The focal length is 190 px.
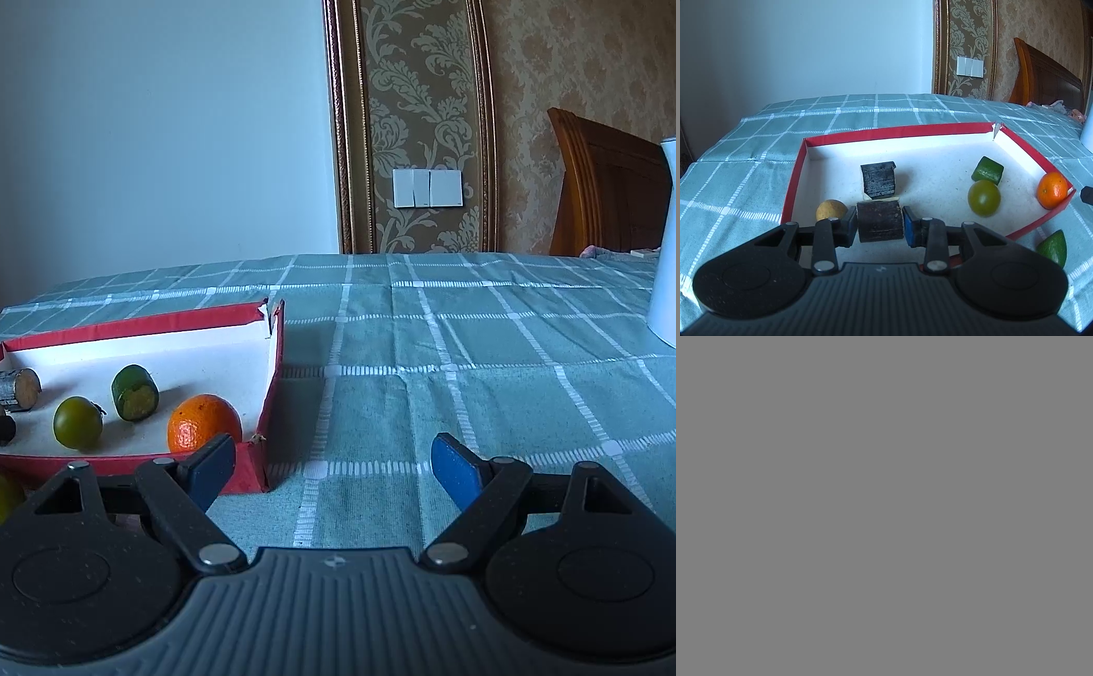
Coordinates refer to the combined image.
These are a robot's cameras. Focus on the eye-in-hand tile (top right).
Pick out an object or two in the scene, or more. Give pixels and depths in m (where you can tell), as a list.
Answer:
- round green fruit (984, 197): 0.150 m
- dark cane chunk (880, 217): 0.125 m
- red box (886, 130): 0.252 m
- yellow fruit (831, 210): 0.141 m
- orange (1053, 190)

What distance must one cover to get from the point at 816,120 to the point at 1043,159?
0.417 m

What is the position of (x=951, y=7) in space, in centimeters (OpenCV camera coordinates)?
(29.7, -65.4, 56.5)

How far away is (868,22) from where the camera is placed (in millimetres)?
604

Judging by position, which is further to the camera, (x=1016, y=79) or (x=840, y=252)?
(x=1016, y=79)

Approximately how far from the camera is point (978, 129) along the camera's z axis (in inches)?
11.03

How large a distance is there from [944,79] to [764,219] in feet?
2.646

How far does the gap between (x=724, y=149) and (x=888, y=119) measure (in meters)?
0.342

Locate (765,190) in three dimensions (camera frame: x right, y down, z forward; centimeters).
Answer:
(-13.9, 3.2, 20.0)

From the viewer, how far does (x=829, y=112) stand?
419mm

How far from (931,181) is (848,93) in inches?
25.29

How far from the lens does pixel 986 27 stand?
64.4 cm

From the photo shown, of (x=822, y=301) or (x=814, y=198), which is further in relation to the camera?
(x=814, y=198)

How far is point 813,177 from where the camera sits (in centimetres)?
21.4

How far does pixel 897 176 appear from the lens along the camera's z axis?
215 millimetres

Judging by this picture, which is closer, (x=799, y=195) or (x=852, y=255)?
(x=852, y=255)

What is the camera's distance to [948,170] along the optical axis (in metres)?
0.226

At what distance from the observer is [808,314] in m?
0.037
